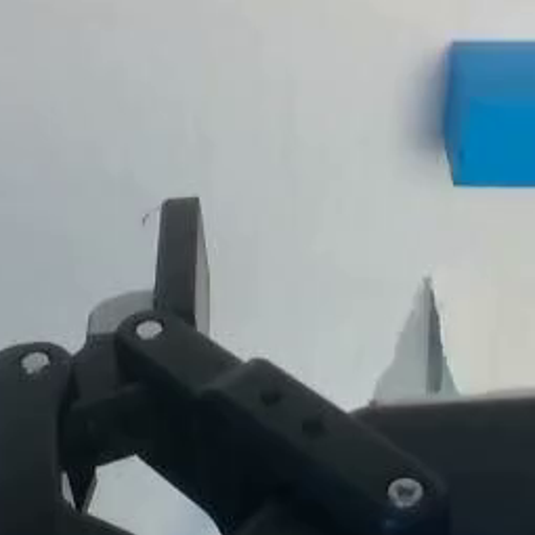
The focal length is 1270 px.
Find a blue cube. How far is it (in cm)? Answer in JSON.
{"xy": [510, 110], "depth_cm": 55.8}
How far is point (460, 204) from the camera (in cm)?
66.2
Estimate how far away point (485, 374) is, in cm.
74.9
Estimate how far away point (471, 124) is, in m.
0.56
